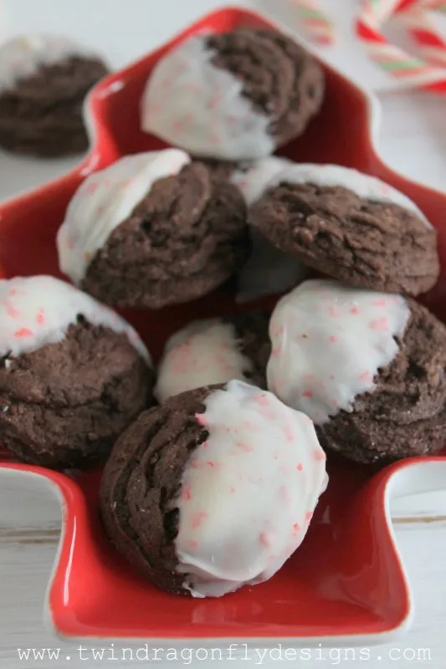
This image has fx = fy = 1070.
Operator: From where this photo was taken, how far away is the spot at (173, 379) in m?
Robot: 0.284 meters
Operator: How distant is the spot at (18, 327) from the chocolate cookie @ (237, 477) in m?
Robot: 0.069 meters
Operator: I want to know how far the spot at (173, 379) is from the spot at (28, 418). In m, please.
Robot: 0.042 meters
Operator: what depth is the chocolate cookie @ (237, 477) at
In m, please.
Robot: 0.239 meters
